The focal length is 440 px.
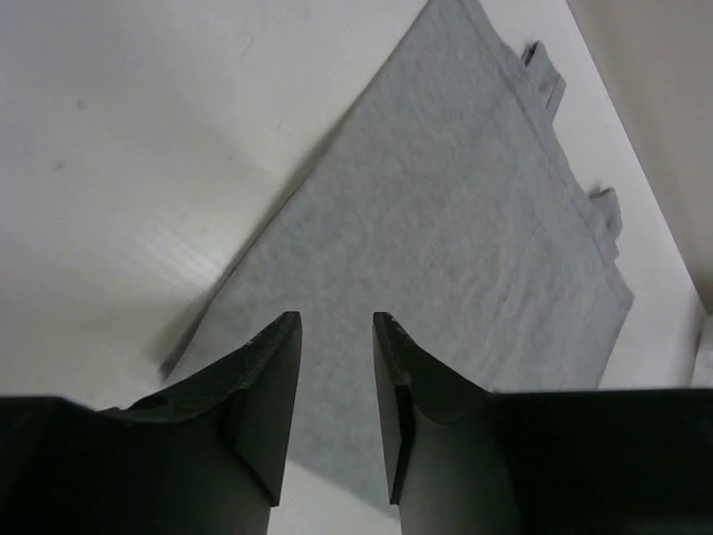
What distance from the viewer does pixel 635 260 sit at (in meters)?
0.484

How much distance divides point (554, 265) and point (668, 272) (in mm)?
294

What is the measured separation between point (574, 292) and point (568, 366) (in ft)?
0.222

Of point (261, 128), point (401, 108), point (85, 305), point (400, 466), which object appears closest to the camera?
point (400, 466)

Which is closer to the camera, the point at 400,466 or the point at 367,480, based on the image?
the point at 400,466

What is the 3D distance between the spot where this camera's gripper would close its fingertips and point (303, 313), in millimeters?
76

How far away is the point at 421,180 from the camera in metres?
0.271

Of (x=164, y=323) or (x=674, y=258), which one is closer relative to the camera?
(x=164, y=323)

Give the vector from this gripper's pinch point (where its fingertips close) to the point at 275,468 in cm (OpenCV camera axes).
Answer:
(-1.5, 3.6, -3.4)

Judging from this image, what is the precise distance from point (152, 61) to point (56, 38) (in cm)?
3.2

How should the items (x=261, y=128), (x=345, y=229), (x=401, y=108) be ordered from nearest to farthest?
(x=261, y=128) < (x=345, y=229) < (x=401, y=108)

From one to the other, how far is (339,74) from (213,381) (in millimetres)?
195

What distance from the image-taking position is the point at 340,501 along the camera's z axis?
240 millimetres

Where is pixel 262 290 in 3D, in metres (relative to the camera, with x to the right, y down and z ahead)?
(-0.041, 0.008, 0.208)

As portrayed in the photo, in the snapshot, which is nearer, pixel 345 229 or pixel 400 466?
pixel 400 466

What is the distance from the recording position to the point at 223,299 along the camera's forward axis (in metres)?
0.196

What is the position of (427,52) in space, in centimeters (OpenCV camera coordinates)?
(5.0, -13.9, 27.2)

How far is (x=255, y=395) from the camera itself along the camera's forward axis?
0.093 m

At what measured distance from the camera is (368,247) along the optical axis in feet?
0.811

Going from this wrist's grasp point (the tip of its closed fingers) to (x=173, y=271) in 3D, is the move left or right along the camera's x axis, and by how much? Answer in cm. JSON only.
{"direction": "left", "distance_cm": 6.9}

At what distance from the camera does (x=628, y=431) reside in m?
0.032

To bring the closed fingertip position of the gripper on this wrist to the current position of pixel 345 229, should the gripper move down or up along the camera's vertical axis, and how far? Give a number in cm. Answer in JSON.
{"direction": "up", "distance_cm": 4.1}

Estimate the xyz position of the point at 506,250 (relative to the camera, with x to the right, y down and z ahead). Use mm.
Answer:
(120, -18, 329)

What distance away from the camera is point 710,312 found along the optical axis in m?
0.650

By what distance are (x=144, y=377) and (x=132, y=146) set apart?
0.094 meters

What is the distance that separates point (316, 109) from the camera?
22.4 centimetres

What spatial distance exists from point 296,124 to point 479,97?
0.155 metres
